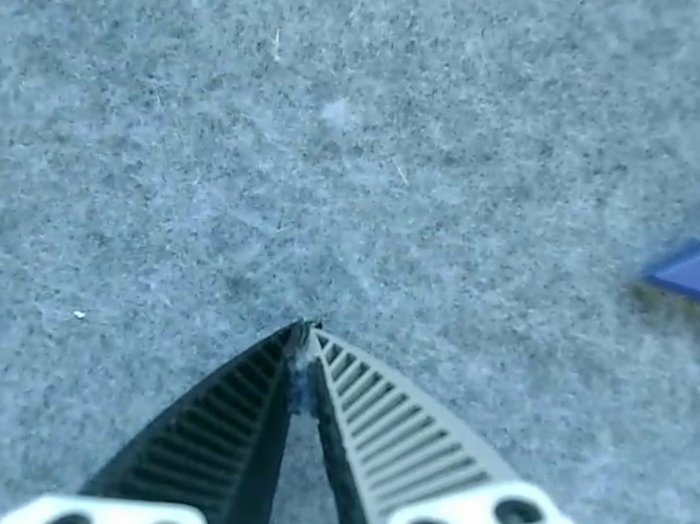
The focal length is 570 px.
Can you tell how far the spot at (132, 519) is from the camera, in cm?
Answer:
Approx. 7.2 cm
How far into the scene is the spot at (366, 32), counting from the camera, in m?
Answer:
Approx. 0.131 m
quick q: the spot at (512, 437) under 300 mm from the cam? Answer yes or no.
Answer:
Yes
